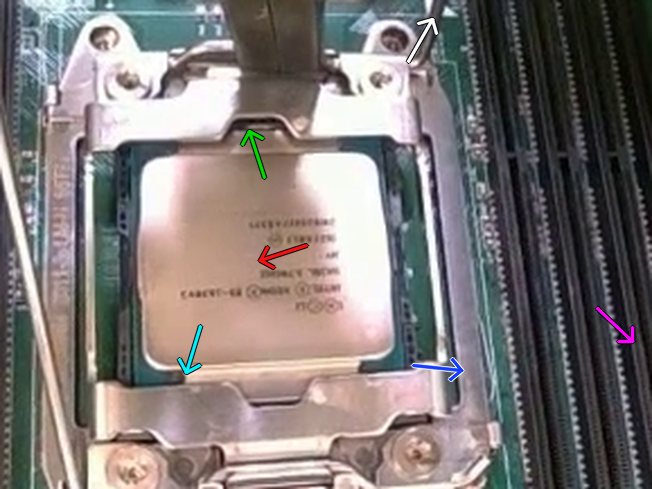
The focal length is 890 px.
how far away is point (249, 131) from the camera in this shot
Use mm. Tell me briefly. 161 mm or so.
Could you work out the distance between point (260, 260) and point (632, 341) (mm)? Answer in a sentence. That's roughly 69 mm.
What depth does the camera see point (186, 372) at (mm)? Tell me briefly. About 145 mm.
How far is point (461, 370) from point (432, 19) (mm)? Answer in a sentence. I'd say 66 mm.
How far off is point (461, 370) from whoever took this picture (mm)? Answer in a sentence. Its depth is about 156 mm.
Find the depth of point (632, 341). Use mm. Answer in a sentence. That's 159 mm.
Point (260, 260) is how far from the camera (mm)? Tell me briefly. Close to 152 mm.
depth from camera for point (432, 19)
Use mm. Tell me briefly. Maybe 169 mm.
